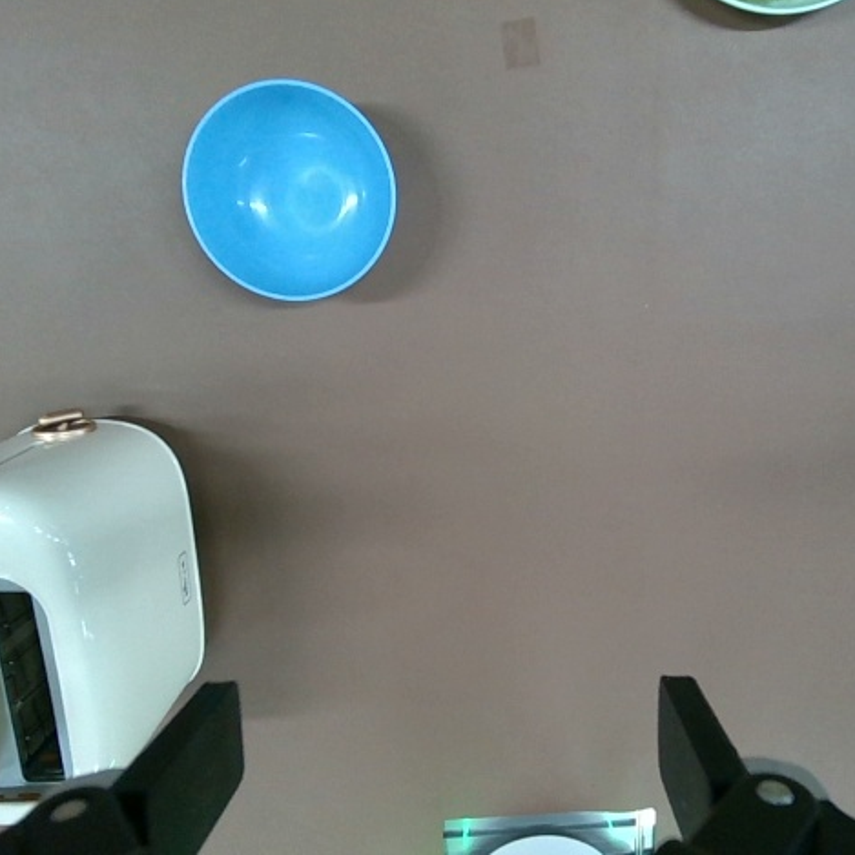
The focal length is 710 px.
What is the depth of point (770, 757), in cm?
63.5
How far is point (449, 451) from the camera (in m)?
0.55
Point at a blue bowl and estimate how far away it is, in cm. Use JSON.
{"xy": [290, 190], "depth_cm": 49.2}
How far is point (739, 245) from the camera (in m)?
0.52
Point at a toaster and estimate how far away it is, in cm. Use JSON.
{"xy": [73, 600], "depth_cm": 39.9}
